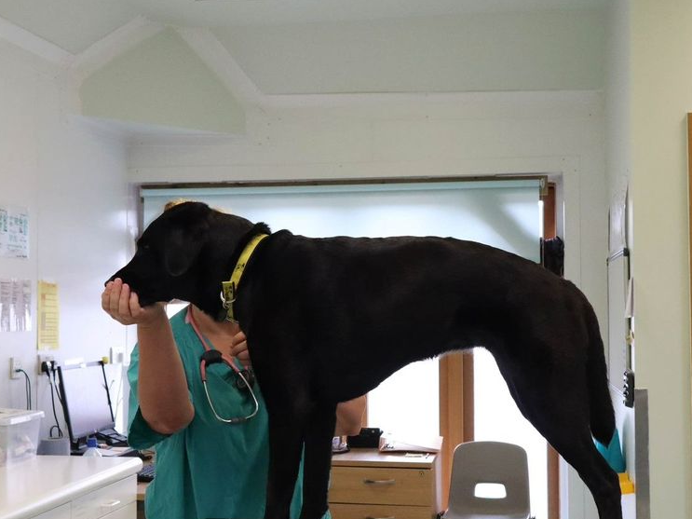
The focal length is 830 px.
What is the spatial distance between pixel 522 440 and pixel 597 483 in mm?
3013

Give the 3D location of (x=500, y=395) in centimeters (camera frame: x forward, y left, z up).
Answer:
(380, -71, -62)

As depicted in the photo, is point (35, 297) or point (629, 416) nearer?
point (629, 416)

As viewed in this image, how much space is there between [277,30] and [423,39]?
1.96 ft

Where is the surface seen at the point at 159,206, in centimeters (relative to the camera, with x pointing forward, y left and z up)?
(387, 87, 25)

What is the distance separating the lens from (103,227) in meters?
3.65

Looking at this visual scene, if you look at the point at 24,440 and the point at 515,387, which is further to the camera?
the point at 24,440

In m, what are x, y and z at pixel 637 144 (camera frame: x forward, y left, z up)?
(2.46, -0.86, 0.34)

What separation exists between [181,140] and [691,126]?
2.21m

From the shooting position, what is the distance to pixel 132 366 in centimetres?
172

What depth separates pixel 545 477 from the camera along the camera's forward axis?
3.75 m

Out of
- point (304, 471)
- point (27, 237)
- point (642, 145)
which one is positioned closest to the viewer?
point (304, 471)

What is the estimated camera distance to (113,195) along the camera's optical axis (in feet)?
12.2

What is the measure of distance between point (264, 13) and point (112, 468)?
1.80 metres

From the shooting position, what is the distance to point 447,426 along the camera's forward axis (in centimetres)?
385

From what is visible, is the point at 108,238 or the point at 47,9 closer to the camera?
the point at 47,9

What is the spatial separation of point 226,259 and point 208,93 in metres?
2.82

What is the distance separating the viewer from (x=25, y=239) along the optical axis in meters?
3.02

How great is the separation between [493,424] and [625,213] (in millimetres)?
1458

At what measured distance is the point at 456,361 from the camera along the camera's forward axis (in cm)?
379

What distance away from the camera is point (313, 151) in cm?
365

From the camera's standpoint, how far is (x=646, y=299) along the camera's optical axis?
2.42 metres

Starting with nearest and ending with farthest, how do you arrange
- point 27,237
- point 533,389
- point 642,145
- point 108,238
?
point 533,389, point 642,145, point 27,237, point 108,238
